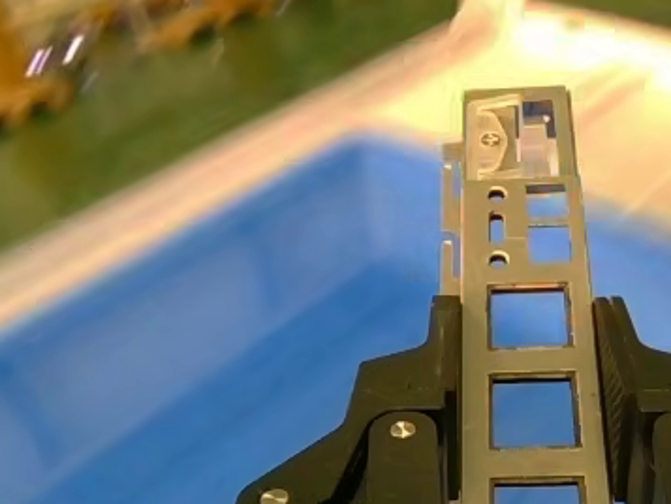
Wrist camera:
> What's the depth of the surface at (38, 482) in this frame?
36.9 cm
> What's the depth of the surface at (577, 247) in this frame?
16.2 cm
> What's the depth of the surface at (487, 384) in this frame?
14.6 cm
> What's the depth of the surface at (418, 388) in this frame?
13.0 cm
